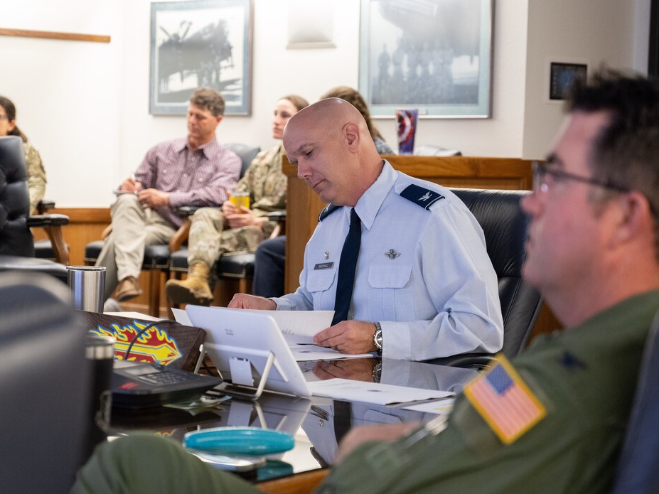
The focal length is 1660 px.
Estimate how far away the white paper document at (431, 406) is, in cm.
265.0
